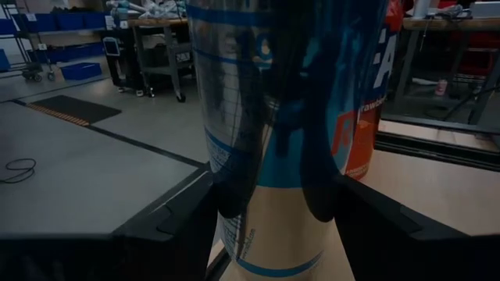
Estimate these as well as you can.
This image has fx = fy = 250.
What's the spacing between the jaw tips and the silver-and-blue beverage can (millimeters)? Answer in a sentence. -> Right now, the silver-and-blue beverage can is 64mm from the gripper tips.
